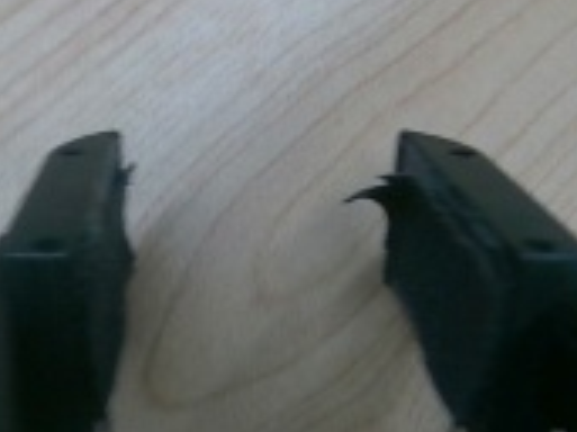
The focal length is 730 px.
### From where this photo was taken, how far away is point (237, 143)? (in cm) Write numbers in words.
Twelve centimetres.

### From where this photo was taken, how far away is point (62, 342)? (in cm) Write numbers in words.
Seven centimetres.

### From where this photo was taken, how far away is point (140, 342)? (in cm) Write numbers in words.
Eleven centimetres.

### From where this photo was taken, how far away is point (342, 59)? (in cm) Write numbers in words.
Twelve centimetres.

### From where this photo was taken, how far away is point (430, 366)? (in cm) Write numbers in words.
Nine centimetres.

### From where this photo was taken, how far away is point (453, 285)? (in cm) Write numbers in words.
Eight centimetres.

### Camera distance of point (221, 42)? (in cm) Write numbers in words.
Twelve centimetres.

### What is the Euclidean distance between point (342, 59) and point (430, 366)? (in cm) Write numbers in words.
Six centimetres.

